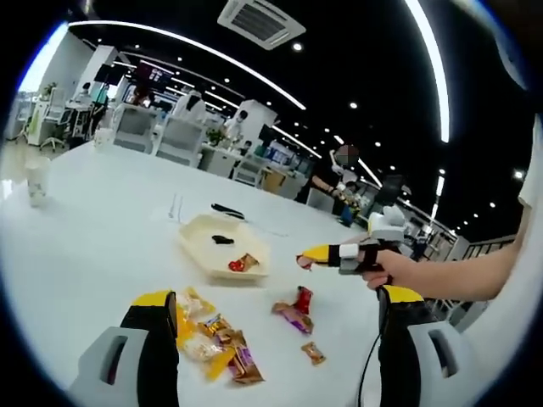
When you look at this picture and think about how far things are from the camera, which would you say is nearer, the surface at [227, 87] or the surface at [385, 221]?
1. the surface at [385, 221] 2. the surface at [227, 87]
1
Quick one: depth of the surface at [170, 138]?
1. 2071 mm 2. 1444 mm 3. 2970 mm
2
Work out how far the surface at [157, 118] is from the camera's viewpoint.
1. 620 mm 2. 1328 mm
2
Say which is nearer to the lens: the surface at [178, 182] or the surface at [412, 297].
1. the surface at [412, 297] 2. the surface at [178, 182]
1
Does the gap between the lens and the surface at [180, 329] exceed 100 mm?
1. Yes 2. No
1
